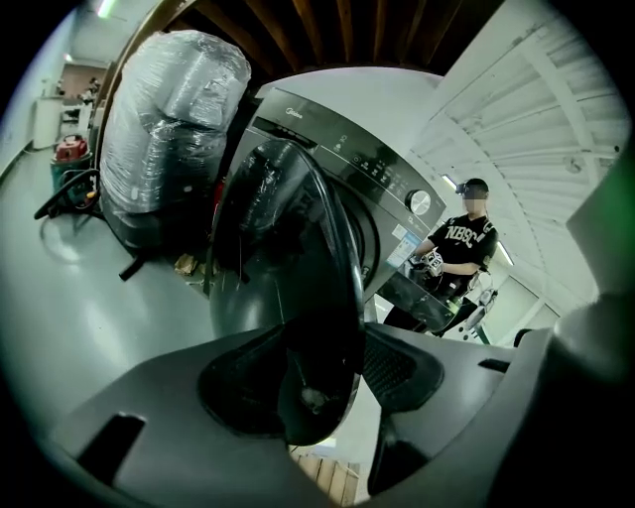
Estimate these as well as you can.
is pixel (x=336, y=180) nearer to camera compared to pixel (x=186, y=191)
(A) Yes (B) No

(A)

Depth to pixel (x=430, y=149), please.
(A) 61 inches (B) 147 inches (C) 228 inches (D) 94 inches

(D)

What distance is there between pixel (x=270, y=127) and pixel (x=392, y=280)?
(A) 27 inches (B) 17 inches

(A)

